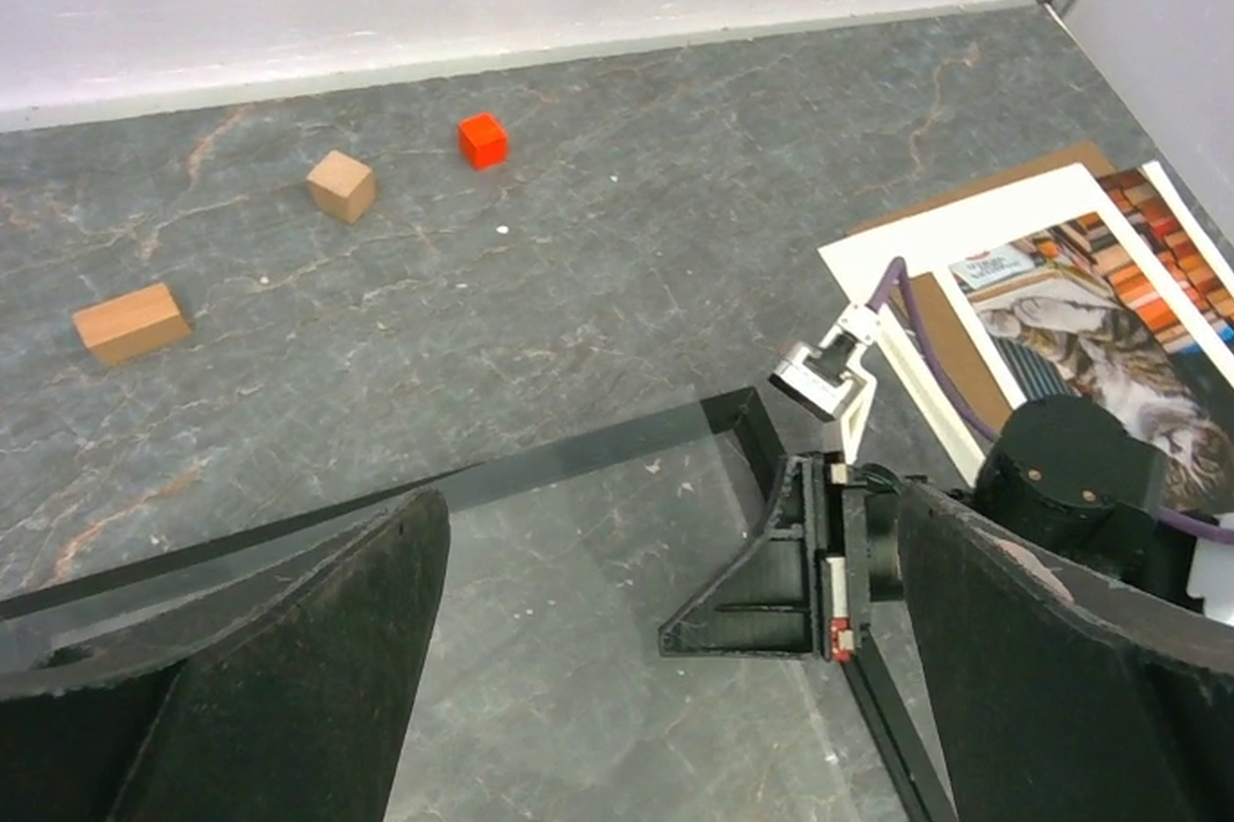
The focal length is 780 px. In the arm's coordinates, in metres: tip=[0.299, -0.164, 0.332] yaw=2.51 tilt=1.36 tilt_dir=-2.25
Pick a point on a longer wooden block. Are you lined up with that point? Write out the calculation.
Longer wooden block: at (135, 324)
Going straight down, the gripper lands at: (560, 705)
Gap right in the picture ~ -0.254 m
Gap up in the picture ~ 0.197 m
Picture right, in the arm's axes = (cos(yaw), sin(yaw)) = (cos(2.51), sin(2.51)) = (-0.807, 0.590)
Picture up, in the arm's axes = (-sin(yaw), cos(yaw)) = (-0.590, -0.807)
Move = gap right * picture right + gap up * picture up = -0.254 * (-0.807, 0.590) + 0.197 * (-0.590, -0.807) = (0.089, -0.309) m
New position = tip + move = (0.299, -0.164) + (0.089, -0.309) = (0.388, -0.473) m
Distance to move = sqrt(0.089**2 + (-0.309)**2) = 0.322 m
Lined up (within 0.02 m)? 0.322 >= 0.02, so no
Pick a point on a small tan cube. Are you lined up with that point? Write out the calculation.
Small tan cube: at (340, 182)
Going straight down, the gripper lands at: (560, 705)
Gap right in the picture ~ -0.163 m
Gap up in the picture ~ 0.312 m
Picture right, in the arm's axes = (cos(yaw), sin(yaw)) = (cos(2.51), sin(2.51)) = (-0.807, 0.590)
Picture up, in the arm's axes = (-sin(yaw), cos(yaw)) = (-0.590, -0.807)
Move = gap right * picture right + gap up * picture up = -0.163 * (-0.807, 0.590) + 0.312 * (-0.590, -0.807) = (-0.053, -0.348) m
New position = tip + move = (0.299, -0.164) + (-0.053, -0.348) = (0.246, -0.512) m
Distance to move = sqrt((-0.053)**2 + (-0.348)**2) = 0.352 m
Lined up (within 0.02 m)? 0.352 >= 0.02, so no
